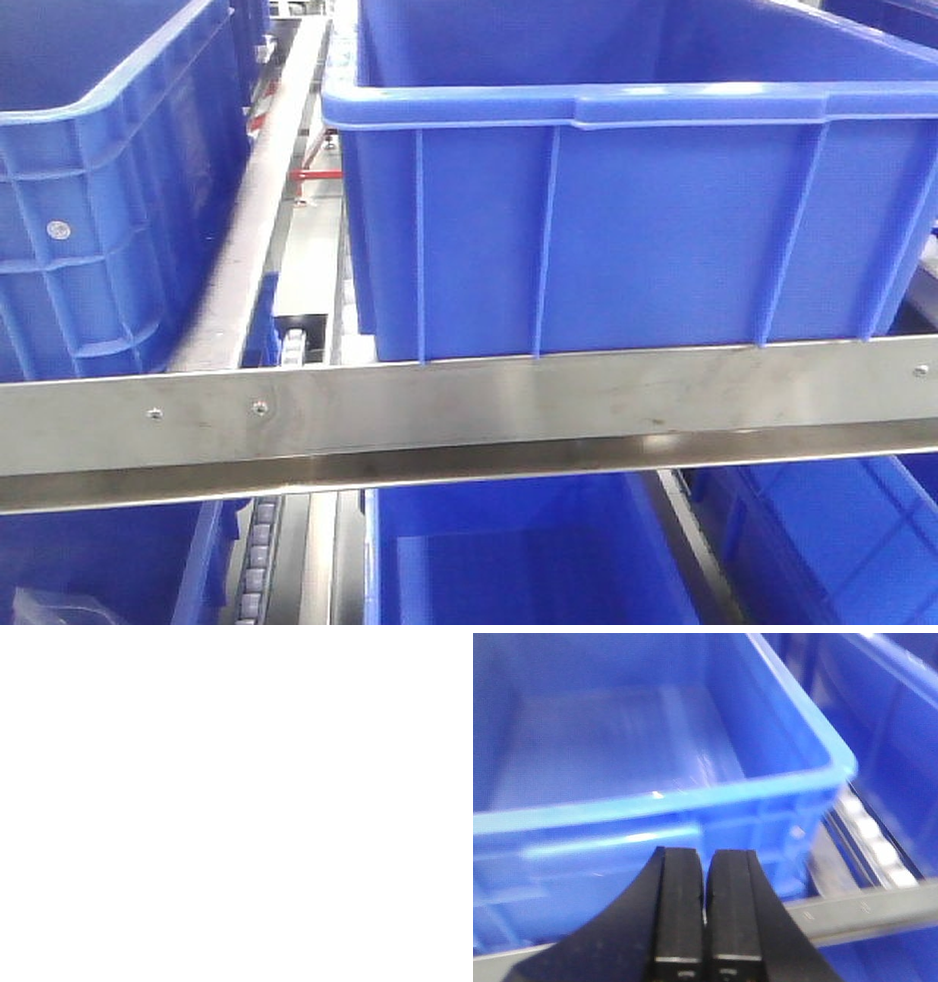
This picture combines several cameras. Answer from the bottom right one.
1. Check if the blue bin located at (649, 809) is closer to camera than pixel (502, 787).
Yep.
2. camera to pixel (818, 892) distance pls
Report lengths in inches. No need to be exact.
That's 14 in.
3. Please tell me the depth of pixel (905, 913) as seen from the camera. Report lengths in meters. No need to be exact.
Around 0.37 m.
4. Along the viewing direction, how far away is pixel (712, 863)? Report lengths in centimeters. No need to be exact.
Looks like 11 cm.
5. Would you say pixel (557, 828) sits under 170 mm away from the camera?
Nope.
